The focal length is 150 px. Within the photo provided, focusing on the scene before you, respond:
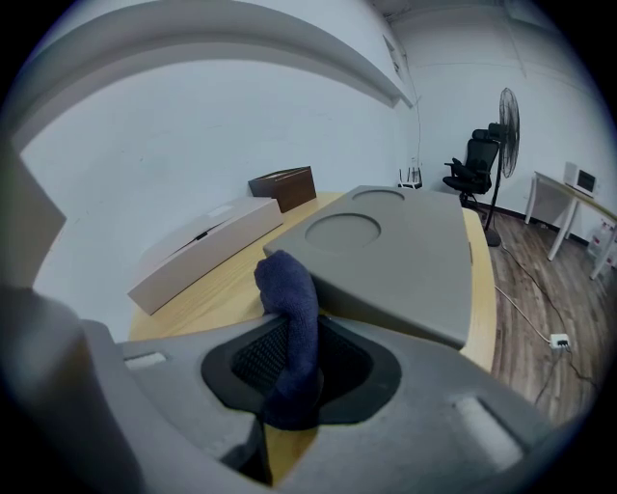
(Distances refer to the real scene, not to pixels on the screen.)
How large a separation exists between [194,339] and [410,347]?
0.106 m

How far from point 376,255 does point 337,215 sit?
0.091 metres

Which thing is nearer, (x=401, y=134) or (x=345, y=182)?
(x=345, y=182)

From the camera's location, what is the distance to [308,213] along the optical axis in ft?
1.145

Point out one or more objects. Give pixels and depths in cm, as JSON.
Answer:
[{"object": "grey box", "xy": [405, 256], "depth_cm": 10.2}, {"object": "cloth", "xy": [291, 315], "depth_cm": 9.5}]

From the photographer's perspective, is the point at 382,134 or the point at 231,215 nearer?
the point at 231,215

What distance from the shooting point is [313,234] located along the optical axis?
161 mm

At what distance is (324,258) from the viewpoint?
0.401ft

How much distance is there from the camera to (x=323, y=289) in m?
0.108

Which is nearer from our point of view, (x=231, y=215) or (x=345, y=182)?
(x=231, y=215)

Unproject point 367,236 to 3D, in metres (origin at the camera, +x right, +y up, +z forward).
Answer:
(0.061, 0.007, 0.137)

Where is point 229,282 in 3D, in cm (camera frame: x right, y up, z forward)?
(-11.3, -5.6, 20.0)

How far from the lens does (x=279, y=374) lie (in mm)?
81

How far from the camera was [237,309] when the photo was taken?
156mm

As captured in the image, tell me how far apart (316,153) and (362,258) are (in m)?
0.693

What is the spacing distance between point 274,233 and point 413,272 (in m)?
0.258

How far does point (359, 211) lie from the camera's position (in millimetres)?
182

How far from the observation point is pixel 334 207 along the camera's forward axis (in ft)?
0.679
